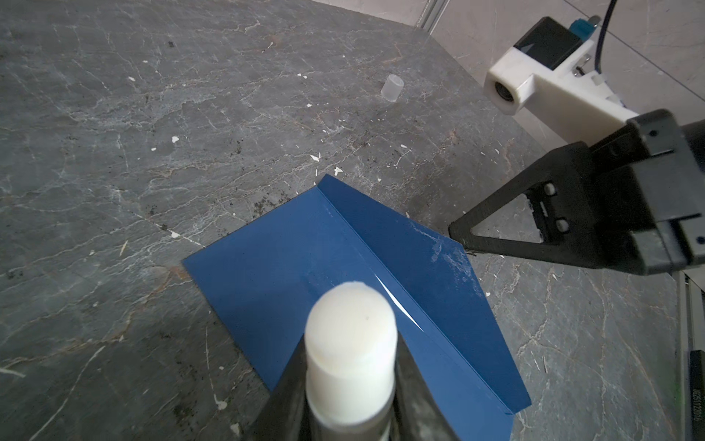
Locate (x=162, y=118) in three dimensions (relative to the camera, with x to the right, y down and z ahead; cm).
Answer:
(-15.1, -6.7, 19.5)

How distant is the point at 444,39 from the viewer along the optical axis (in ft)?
2.178

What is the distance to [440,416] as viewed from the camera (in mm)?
63

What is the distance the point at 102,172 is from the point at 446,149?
357 millimetres

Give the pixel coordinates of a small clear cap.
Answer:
[392,89]

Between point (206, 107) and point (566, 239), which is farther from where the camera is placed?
point (206, 107)

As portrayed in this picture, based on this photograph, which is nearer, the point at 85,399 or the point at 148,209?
the point at 85,399

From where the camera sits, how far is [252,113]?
237mm

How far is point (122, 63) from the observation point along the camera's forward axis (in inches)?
8.20

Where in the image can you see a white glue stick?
(350, 332)

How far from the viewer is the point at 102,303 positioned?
0.125m

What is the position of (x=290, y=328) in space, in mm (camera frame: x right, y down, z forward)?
(-38, 68, 150)

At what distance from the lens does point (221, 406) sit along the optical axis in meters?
0.122

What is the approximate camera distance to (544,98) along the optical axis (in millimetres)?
162

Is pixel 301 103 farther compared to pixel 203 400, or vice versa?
pixel 301 103

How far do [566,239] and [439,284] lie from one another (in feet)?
0.263

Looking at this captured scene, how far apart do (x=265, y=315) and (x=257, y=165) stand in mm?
114

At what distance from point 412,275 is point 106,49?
31.0cm

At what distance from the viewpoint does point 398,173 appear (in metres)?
0.276
